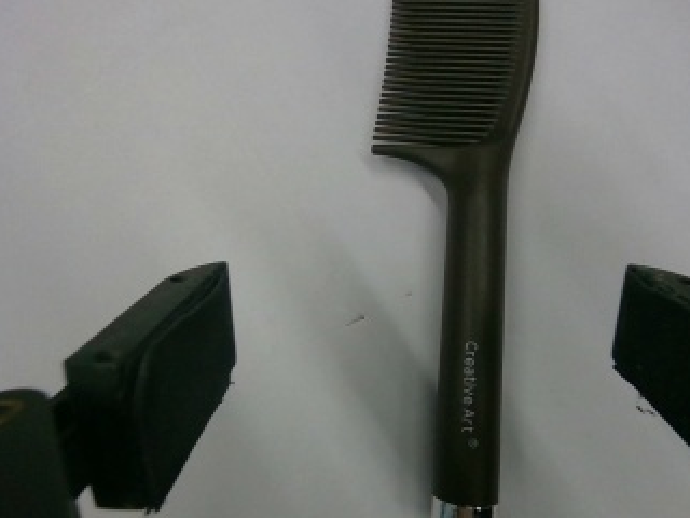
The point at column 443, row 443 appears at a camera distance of 13.1cm.
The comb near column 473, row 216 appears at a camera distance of 14.2cm.
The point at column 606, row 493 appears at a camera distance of 14.1cm.
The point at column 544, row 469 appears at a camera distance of 14.4cm.
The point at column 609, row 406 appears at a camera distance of 14.4cm.
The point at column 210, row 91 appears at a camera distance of 17.2cm.
